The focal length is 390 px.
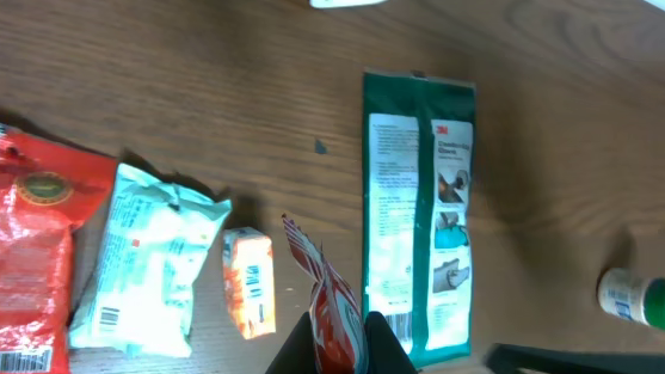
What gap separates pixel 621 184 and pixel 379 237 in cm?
43.2

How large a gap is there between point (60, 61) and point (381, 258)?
11.93 inches

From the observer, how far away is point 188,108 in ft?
1.000

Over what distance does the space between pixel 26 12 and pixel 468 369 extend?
52.2 cm

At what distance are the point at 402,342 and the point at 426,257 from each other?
0.291ft

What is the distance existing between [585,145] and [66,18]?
593 mm

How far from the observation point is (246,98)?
324 mm

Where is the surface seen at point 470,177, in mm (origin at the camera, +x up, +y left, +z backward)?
(10, -155, -432)

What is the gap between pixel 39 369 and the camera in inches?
9.64

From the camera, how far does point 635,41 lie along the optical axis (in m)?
0.571

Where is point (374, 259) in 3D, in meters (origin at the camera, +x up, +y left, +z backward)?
(-0.071, -0.041, -0.375)

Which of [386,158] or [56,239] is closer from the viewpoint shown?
[56,239]

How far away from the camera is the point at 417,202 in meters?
0.391

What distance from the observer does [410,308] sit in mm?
391

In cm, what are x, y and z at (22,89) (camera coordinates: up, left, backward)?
(6.5, 20.7, -25.9)

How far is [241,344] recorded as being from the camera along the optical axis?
1.077 feet

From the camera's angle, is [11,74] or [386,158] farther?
[386,158]

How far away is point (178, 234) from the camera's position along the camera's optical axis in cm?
28.2

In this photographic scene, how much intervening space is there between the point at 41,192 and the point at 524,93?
1.600 ft

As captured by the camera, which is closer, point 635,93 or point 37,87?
point 37,87

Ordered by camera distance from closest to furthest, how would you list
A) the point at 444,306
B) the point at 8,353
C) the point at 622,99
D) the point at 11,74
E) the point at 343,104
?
the point at 8,353 → the point at 11,74 → the point at 343,104 → the point at 444,306 → the point at 622,99

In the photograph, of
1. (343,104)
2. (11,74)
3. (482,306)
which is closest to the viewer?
(11,74)

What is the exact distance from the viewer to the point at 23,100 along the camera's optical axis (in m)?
0.259
